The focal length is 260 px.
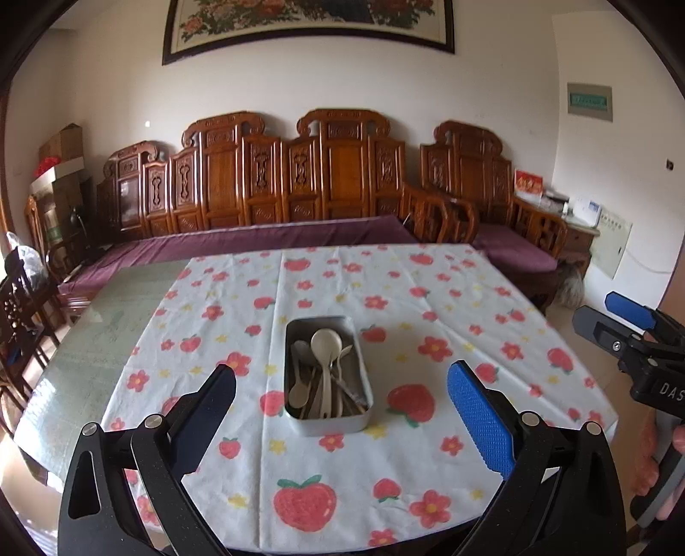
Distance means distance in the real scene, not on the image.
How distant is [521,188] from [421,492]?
190.7 centimetres

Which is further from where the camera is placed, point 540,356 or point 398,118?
point 398,118

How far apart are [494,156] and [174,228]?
2064 mm

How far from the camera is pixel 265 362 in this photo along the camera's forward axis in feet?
1.472

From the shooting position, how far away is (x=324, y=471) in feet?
0.945

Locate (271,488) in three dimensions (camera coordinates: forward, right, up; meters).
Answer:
(0.261, -0.092, -0.255)

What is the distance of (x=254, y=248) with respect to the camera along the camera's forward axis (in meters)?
1.107

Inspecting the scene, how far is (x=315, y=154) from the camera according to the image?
1291 mm

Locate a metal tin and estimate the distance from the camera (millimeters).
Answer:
(328, 424), 312 millimeters

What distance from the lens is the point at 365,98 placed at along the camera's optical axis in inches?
47.06

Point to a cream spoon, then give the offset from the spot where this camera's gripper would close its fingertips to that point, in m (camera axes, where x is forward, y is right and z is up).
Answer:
[326,342], offset (0.318, -0.026, -0.055)

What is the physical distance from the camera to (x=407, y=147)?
4.457 feet

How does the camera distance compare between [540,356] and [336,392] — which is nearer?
[336,392]

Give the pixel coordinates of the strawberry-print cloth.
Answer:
[343, 492]

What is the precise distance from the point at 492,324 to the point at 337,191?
43.68 inches

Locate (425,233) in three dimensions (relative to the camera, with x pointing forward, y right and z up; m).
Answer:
(1.149, 0.381, 0.265)

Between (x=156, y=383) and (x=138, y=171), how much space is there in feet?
5.018

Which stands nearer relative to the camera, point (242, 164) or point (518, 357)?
point (518, 357)

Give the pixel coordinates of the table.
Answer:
(107,342)

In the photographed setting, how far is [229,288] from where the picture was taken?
64.7 centimetres

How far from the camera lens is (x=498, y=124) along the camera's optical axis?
1271 millimetres
